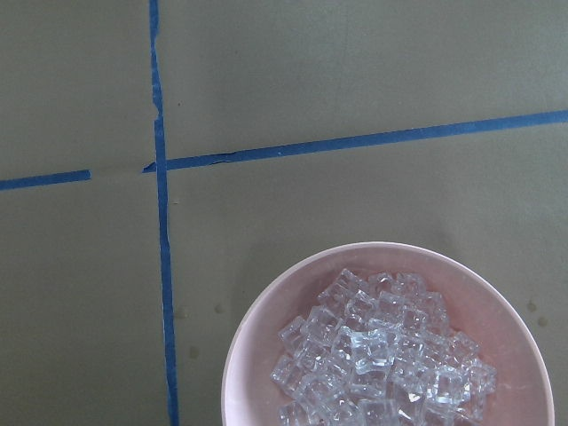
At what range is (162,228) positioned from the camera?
38.5 centimetres

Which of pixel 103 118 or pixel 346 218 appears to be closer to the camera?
pixel 346 218

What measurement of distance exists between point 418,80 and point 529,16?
11.3cm

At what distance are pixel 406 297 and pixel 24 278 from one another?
35.6 centimetres

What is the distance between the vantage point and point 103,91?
40.8 cm

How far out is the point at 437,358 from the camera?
11.89 inches

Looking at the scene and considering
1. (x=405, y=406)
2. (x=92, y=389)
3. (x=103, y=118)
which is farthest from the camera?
(x=103, y=118)

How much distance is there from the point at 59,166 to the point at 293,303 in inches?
10.69

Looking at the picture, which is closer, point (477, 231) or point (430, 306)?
point (430, 306)

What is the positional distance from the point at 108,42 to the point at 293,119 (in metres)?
0.206

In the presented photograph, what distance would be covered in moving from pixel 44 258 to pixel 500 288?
0.417 m

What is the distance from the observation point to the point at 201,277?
37.6cm

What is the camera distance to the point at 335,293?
32.1 centimetres

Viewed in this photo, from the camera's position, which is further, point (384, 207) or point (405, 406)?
point (384, 207)

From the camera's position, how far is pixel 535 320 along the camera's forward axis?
1.113ft

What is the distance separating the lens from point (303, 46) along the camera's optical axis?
0.387m

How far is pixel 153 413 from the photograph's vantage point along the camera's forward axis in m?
0.368

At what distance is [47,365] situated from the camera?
1.263 ft

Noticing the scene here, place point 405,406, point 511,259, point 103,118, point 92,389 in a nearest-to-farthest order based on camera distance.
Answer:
point 405,406 < point 511,259 < point 92,389 < point 103,118

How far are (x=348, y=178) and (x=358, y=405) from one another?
0.185 meters

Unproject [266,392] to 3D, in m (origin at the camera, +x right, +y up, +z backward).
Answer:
(-0.014, -0.142, -0.322)

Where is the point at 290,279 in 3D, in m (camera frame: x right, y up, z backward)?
(0.004, -0.046, -0.277)

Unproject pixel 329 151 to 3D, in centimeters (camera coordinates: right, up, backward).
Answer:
(4.1, 5.5, -37.4)
